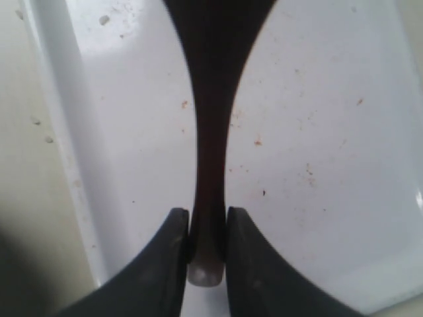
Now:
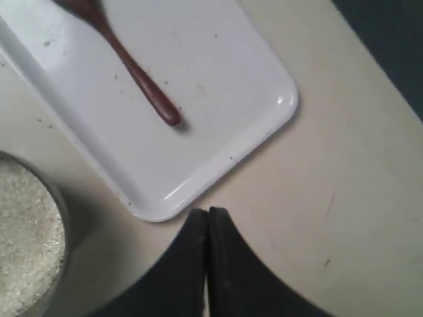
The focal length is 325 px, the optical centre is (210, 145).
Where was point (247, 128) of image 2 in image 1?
[357, 268]
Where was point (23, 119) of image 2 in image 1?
[13, 112]
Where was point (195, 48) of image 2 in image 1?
[323, 108]
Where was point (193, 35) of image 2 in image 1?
[328, 87]
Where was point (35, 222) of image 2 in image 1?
out of view
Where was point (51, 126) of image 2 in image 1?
[50, 140]
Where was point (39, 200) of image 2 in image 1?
out of view
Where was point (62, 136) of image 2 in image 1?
[60, 163]
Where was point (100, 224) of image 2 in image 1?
out of view
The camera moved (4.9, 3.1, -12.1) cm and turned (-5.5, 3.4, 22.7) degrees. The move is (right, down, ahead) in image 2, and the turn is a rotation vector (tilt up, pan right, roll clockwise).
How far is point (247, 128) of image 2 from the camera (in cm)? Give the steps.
In image 1: (357, 268)
Lens distortion: small
Without the rotation = (357, 268) rotated by (5.5, -3.4, -22.7) degrees = (360, 173)
Shift in x = 360 − 247 = 113 px
Pixels from centre = 360 − 210 = 150 px
Depth = (focal length × move right − pixels from centre × move ahead) ÷ shift = (325 × 4.9 − 150 × (-12.1)) ÷ 113 = (1592.5 − (-1815)) ÷ 113 = 3407.5 ÷ 113 = 30.2 cm
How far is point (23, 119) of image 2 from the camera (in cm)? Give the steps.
In image 1: (13, 112)
Lens distortion: small
Without the rotation = (13, 112) rotated by (5.5, -3.4, -22.7) degrees = (-18, 165)
Shift in y = 165 − 119 = 46 px
Pixels from centre = 165 − 145 = 20 px
Depth = (focal length × move down − pixels from centre × move ahead) ÷ shift = (325 × 3.1 − 20 × (-12.1)) ÷ 46 = (1007.5 − (-242)) ÷ 46 = 1249.5 ÷ 46 = 27.2 cm
